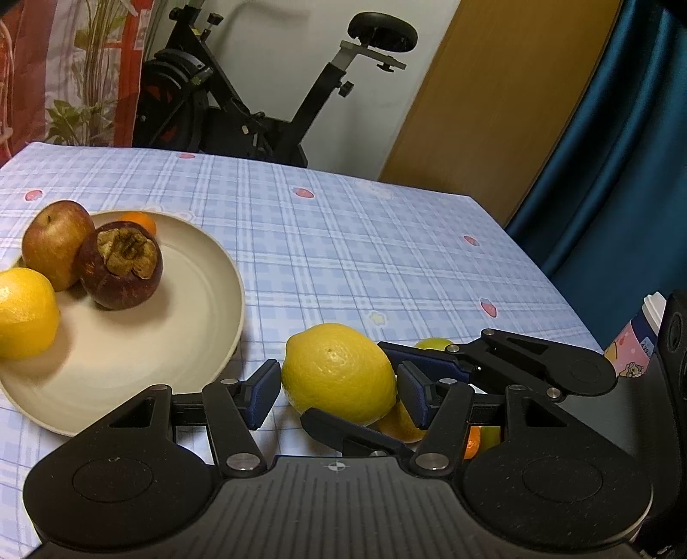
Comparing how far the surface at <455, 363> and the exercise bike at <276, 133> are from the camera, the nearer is the surface at <455, 363>.
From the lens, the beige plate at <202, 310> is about 203 millimeters away.
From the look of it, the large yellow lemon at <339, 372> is 139 millimeters from the camera.
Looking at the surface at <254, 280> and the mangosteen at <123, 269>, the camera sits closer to the mangosteen at <123, 269>.
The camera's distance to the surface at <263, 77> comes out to 1087 millimeters.
